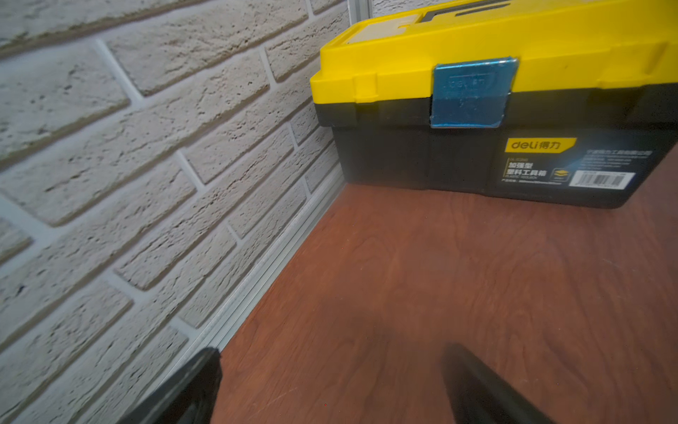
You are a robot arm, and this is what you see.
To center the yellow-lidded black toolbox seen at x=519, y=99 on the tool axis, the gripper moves 17cm right and 8cm up.
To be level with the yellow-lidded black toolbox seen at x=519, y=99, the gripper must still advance 18cm.
